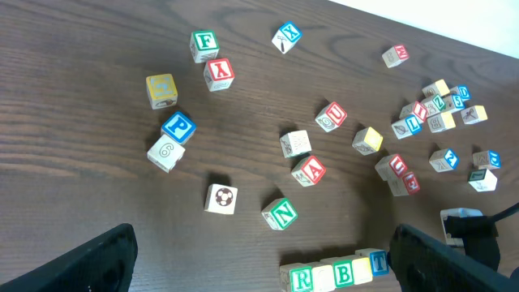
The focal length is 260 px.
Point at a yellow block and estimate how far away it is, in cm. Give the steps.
Location: (160, 86)
Edges: (148, 89), (174, 85)
Apparent size = sqrt((174 - 148)**2 + (89 - 85)**2) = 26 px
True size ~ 3.0 cm
Depth = focal length * true size / apparent size = 260 * 3.0 / 26 = 30.0 cm
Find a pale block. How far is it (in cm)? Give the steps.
Location: (222, 194)
Edges: (207, 197), (235, 201)
Apparent size = sqrt((235 - 207)**2 + (201 - 197)**2) = 28 px
True size ~ 3.3 cm
Depth = focal length * true size / apparent size = 260 * 3.3 / 28 = 30.6 cm
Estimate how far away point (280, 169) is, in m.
0.37
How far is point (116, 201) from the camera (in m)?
0.29
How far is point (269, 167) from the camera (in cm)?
36.9
